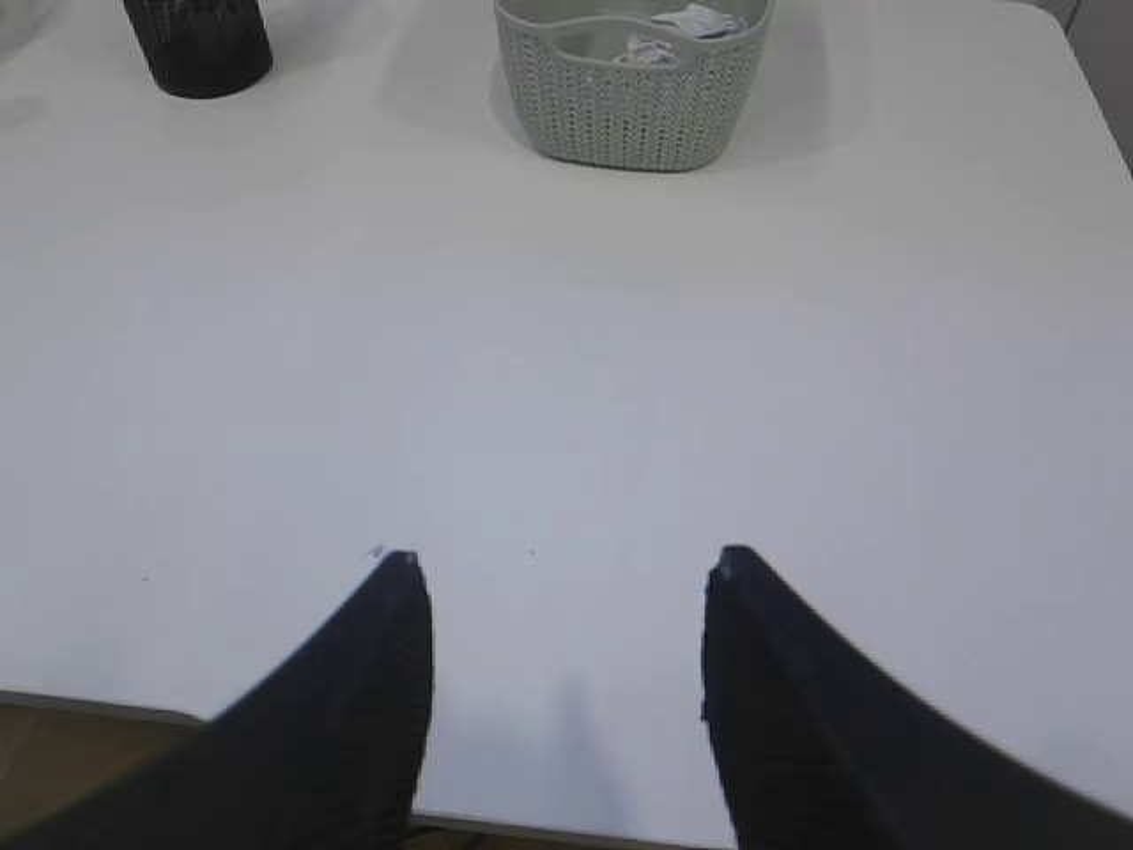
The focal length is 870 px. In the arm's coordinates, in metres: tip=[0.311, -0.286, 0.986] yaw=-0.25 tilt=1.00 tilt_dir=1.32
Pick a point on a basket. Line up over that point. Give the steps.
Basket: at (632, 82)
Going straight down, the gripper lands at: (557, 809)
Gap right in the image ≈ 0.045 m
Gap up in the image ≈ 0.350 m
Image right, in the arm's axes = (cos(yaw), sin(yaw)) = (cos(-0.25), sin(-0.25)) = (0.969, -0.247)
Image up, in the arm's axes = (-sin(yaw), cos(yaw)) = (0.247, 0.969)
Move = gap right × image right + gap up × image up = 0.045 × (0.969, -0.247) + 0.350 × (0.247, 0.969) = (0.130, 0.328) m
Target = tip + move = (0.311, -0.286) + (0.130, 0.328) = (0.441, 0.042) m
Length of the move = √(0.130² + 0.328²) = 0.353 m
Lined up before moving (within 0.02 m)? 0.353 ≥ 0.02, so no
